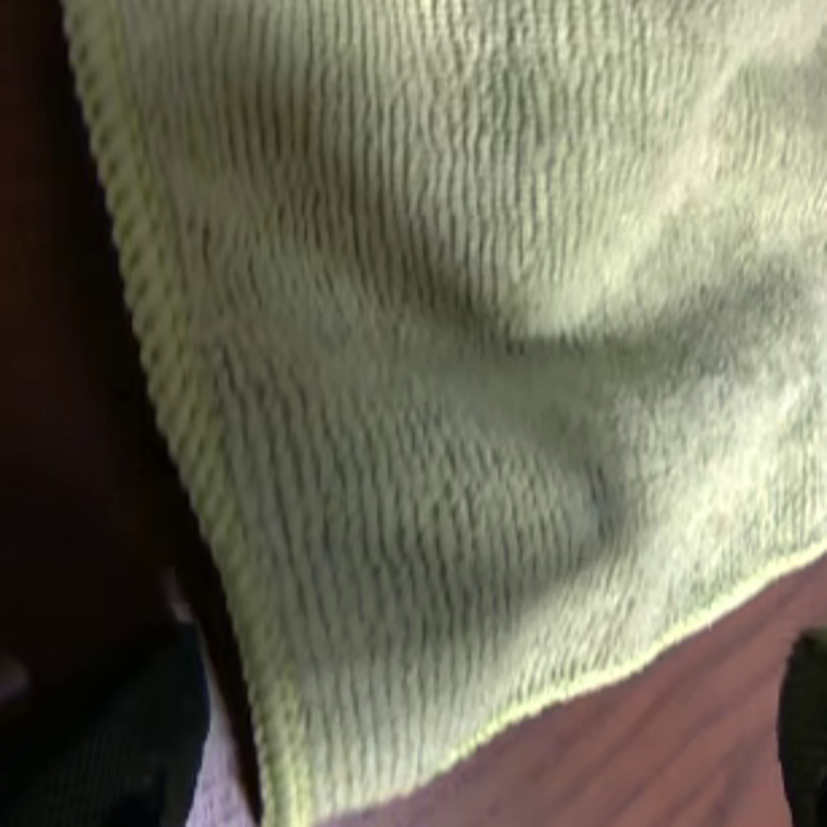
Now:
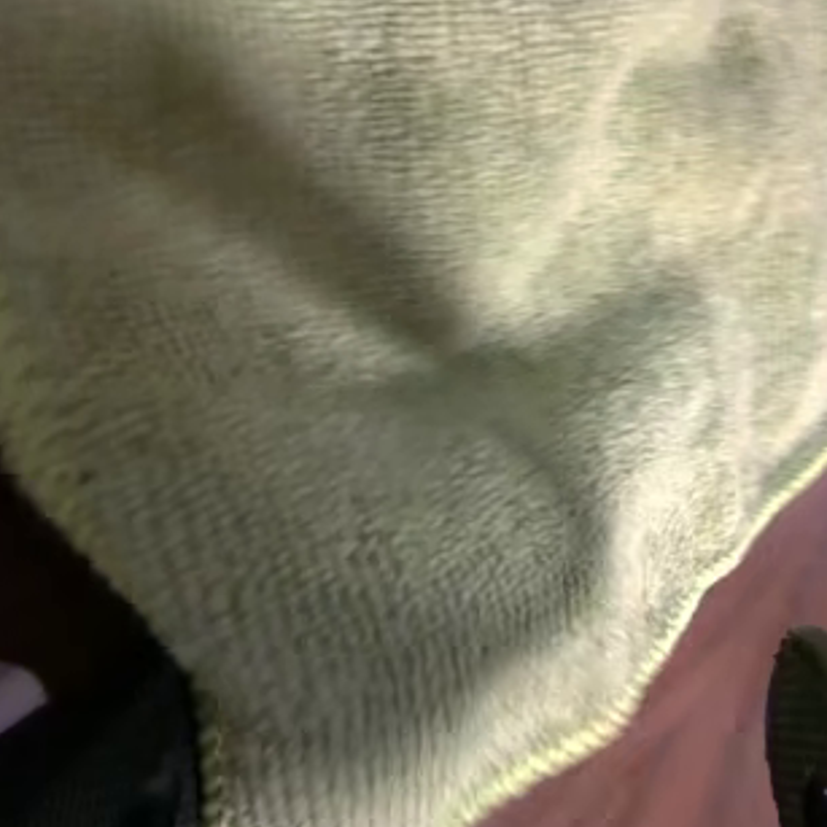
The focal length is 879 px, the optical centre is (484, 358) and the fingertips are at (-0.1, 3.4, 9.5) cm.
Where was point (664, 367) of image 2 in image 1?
[759, 360]
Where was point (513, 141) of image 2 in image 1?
[626, 136]
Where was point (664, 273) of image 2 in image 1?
[766, 268]
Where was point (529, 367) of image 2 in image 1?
[625, 352]
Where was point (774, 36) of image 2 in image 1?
out of view
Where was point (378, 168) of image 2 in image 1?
[497, 157]
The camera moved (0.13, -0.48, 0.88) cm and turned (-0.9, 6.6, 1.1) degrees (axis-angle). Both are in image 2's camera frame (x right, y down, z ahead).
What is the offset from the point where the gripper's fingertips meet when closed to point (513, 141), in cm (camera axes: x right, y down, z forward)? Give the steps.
Match in image 1: (626, 136)
Lens distortion: small
With the camera's turn undone = (626, 136) rotated by (0.9, -6.6, -1.1) degrees = (520, 122)
Disparity in y = 122 − 141 = -19 px
Pixels from centre = 122 − 358 = -236 px
Depth = (focal length × move down − pixels from centre × move ahead) ÷ disparity = (879 × (-0.48) − (-236) × 0.88) ÷ (-19) = (-421.92 − (-207.68)) ÷ (-19) = -214.24 ÷ (-19) = 11.3 cm
Right of the camera = (x − centre x) × depth ÷ focal length = (513 − 484) × 11.3 ÷ 879 = 0.4 cm
Down from the camera = (y − centre y) × depth ÷ focal length = (141 − 358) × 11.3 ÷ 879 = -2.8 cm
Offset = (right, down, depth) − fingertips = (0.4, -2.8, 11.3) − (-0.1, 3.4, 9.5) = (0.5, -6.2, 1.8) cm
Between the fingers? no
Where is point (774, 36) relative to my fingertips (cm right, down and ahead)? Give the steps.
Match in image 1: out of view, so can't triangulate
Depth by eye ≈ 16.8 cm
Right of the camera = (x − centre x) × depth ÷ focal length = (774 − 484) × 16.8 ÷ 879 = 5.5 cm
Down from the camera = (y − centre y) × depth ÷ focal length = (36 − 358) × 16.8 ÷ 879 = -6.2 cm
Offset = (right, down, depth) − fingertips = (5.5, -6.2, 16.8) − (-0.1, 3.4, 9.5) = (5.6, -9.6, 7.3) cm
Between the fingers? no
